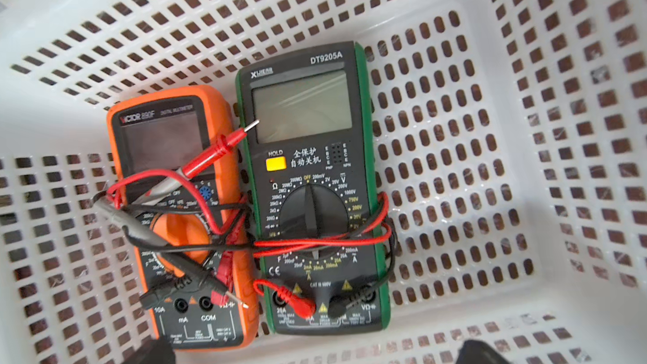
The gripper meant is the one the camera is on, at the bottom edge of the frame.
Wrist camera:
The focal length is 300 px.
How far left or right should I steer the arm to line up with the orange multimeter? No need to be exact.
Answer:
left 10 centimetres
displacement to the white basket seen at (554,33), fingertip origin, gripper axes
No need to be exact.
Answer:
right 12 centimetres, then up 8 centimetres, then forward 10 centimetres
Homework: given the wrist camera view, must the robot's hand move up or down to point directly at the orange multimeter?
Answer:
up
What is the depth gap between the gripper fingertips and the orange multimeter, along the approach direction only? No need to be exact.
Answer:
about 13 centimetres
